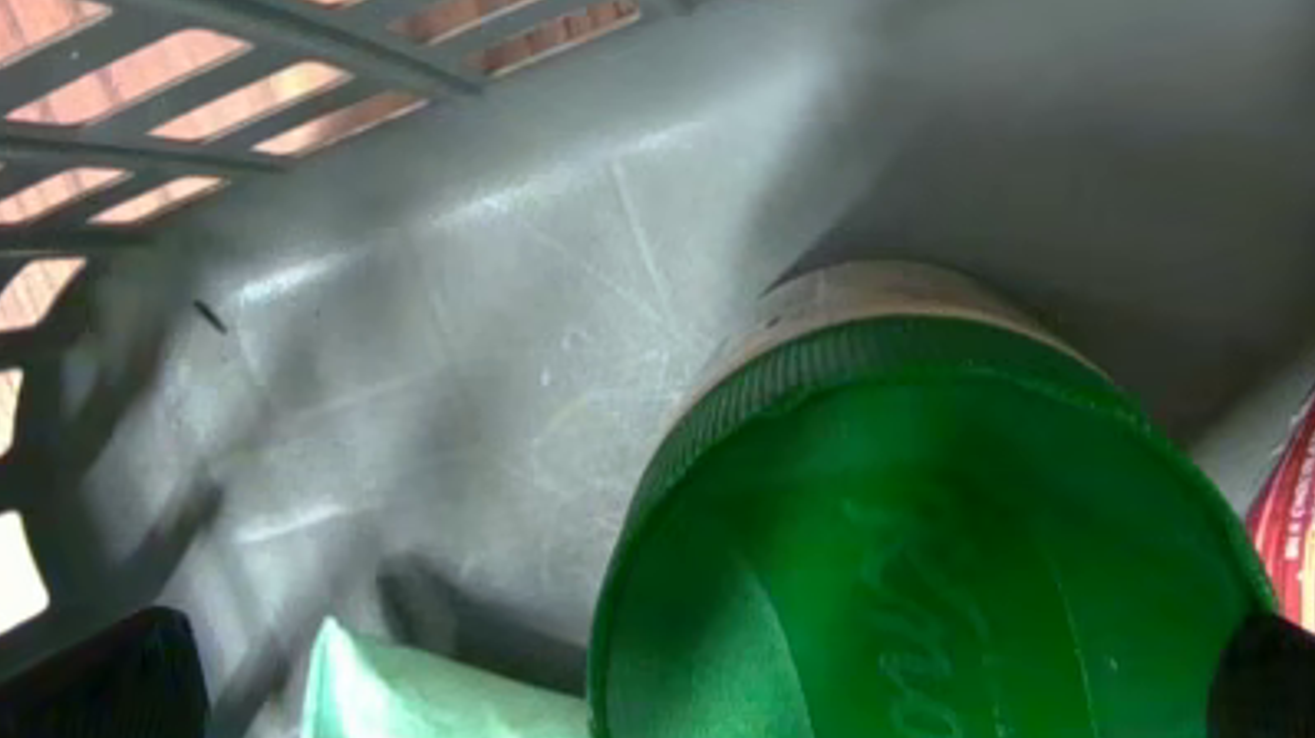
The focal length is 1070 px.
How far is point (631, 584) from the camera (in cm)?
10.2
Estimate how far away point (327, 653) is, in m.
0.186
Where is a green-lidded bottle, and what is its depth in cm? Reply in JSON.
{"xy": [937, 584], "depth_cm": 9.9}
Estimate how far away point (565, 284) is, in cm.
18.6
